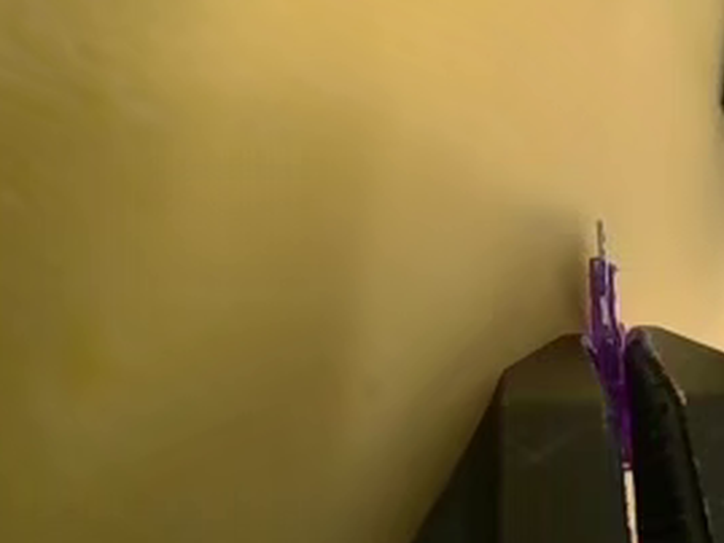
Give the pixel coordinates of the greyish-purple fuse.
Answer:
(606, 372)

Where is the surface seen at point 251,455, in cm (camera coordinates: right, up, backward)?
(-0.7, -1.2, -6.9)

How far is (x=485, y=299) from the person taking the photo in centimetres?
9.1

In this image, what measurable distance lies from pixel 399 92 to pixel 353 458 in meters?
0.027

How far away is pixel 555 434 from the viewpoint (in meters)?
0.075

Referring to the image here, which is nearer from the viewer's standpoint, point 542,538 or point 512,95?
point 542,538

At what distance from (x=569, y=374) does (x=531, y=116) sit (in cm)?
2.4

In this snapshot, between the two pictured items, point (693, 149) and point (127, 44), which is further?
point (693, 149)

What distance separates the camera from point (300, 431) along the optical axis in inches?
2.84

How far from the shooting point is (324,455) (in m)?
0.074

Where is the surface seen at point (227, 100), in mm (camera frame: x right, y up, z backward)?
(-8, 10, -62)

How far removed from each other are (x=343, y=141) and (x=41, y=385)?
2.6 cm

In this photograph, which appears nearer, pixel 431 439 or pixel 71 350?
pixel 71 350

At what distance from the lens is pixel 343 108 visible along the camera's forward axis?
71 millimetres

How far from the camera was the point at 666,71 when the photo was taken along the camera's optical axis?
0.428ft

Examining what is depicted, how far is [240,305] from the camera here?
0.066 meters

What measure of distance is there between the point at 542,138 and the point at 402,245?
0.025 metres

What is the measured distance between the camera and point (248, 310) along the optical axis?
0.219 ft
